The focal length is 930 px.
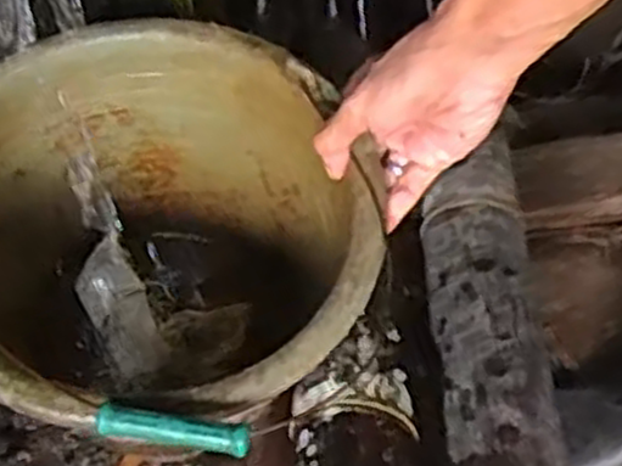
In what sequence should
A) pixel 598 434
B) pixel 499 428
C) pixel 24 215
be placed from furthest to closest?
pixel 598 434
pixel 24 215
pixel 499 428

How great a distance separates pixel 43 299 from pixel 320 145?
0.946 feet

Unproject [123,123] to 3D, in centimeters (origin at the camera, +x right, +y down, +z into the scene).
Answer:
(-13.5, -7.9, 66.5)

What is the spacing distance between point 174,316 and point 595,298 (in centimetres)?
52.4

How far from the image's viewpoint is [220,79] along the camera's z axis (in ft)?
2.082

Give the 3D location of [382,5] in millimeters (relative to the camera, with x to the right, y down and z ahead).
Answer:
(71, -228, 952)

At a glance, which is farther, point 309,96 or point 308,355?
point 309,96

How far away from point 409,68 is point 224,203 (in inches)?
9.91

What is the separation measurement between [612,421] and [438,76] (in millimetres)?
505

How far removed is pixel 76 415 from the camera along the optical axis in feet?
1.526

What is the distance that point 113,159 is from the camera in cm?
68.2

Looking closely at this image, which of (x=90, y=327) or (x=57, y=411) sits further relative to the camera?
(x=90, y=327)

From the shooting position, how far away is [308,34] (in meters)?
0.902

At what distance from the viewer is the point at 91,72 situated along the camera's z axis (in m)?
0.629

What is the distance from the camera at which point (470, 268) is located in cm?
66.8

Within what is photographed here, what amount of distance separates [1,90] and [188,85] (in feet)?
0.415

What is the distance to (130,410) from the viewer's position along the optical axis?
0.452 m

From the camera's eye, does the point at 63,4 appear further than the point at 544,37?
Yes

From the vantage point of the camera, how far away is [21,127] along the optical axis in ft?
2.031

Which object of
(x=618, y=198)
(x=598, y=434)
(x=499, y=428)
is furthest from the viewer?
(x=618, y=198)

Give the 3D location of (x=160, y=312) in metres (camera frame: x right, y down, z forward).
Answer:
(-0.116, 0.061, 0.706)

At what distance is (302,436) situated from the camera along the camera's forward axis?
609mm

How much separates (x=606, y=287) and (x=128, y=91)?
0.616m
